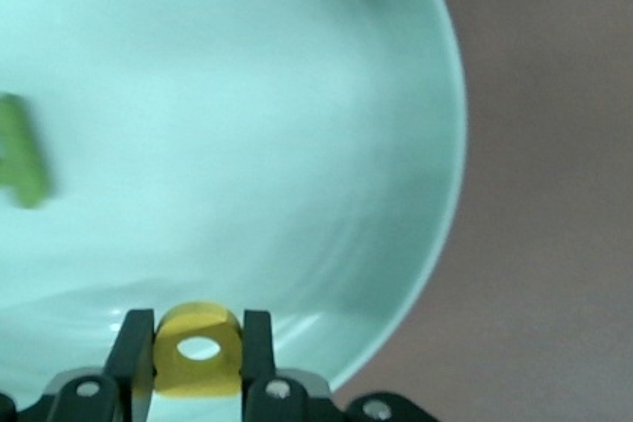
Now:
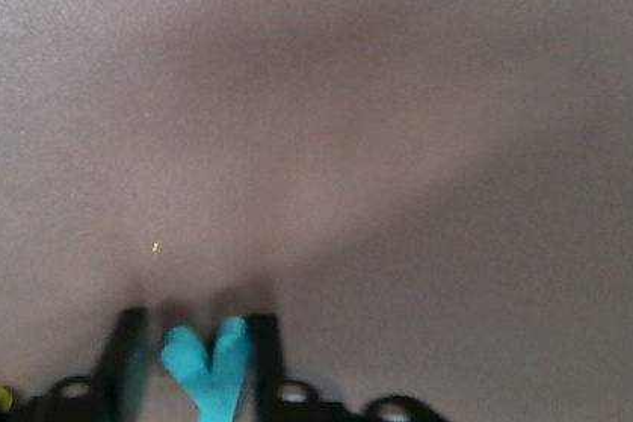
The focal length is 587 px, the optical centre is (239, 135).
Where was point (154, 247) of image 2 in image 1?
out of view
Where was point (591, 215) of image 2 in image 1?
out of view
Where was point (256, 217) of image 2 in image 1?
out of view
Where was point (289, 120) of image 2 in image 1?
out of view
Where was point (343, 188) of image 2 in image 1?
out of view
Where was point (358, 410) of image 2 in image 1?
on the gripper
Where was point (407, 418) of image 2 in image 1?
on the gripper
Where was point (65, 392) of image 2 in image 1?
on the gripper
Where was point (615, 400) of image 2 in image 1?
out of view
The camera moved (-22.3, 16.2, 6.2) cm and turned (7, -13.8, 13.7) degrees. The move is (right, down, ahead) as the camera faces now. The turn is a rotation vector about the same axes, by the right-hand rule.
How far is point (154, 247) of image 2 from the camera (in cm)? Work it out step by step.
In image 1: out of view, so can't triangulate
Depth ≈ 15.3 cm
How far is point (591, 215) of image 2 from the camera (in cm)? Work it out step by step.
In image 1: out of view, so can't triangulate
Depth ≈ 14.8 cm
